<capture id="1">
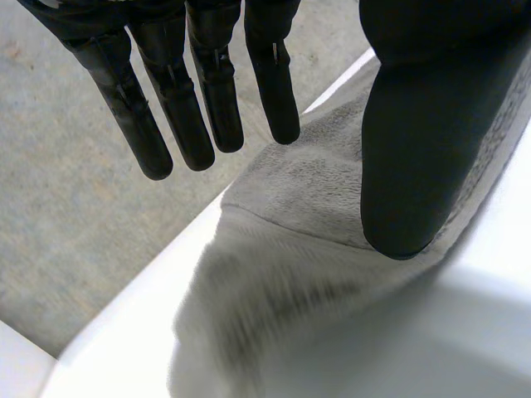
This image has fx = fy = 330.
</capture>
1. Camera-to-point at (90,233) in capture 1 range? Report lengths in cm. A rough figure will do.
58
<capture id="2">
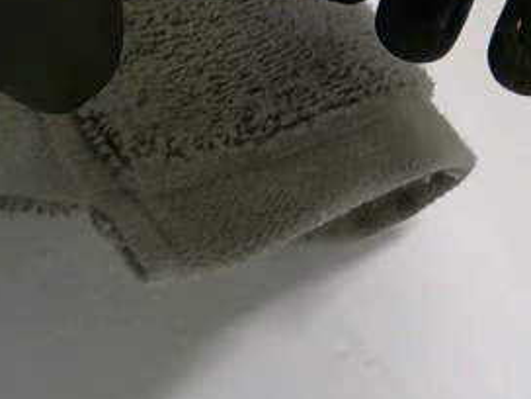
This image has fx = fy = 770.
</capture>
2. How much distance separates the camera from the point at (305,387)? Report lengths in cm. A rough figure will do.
17
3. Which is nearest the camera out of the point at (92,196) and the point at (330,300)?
point at (92,196)
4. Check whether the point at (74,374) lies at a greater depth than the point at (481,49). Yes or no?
No.
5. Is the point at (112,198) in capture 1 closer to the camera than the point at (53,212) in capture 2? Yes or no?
No.
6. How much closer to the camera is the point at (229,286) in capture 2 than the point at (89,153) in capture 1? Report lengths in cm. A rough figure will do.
40
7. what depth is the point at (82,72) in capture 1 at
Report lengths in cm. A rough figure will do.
57
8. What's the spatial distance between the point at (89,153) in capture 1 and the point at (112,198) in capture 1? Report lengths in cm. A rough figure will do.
9
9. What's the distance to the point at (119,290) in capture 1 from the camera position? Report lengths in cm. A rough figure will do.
60
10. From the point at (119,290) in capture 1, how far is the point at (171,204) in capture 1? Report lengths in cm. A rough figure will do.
18
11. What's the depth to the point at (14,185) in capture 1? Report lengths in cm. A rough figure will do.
53
